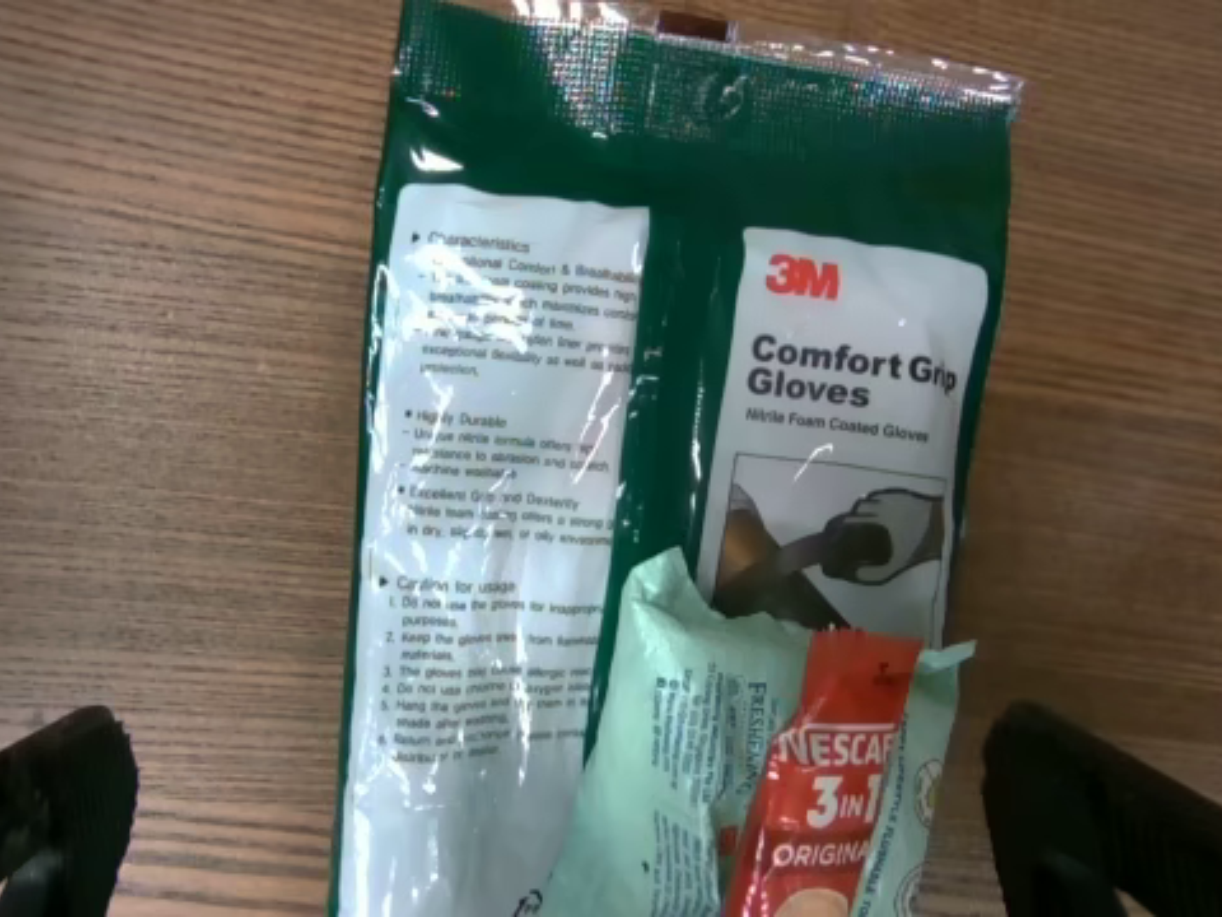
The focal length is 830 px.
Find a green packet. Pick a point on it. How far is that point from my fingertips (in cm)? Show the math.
Where the fingertips would meet: pixel (556, 754), depth ≈ 9.5 cm
Green packet: pixel (696, 194), depth ≈ 17.1 cm
Ahead = object depth - fingertip depth = 17.1 - 9.5 = 7.6 cm
Right of the fingertips ≈ 2.8 cm
Down from the fingertips ≈ -8.9 cm
Straight-line distance = sqrt(ahead^2 + right^2 + down^2) = sqrt(7.6^2 + 2.8^2 + (-8.9)^2) = 12.0 cm
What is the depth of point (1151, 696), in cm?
20.6
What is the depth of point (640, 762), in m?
0.144
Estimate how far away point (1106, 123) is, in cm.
19.3
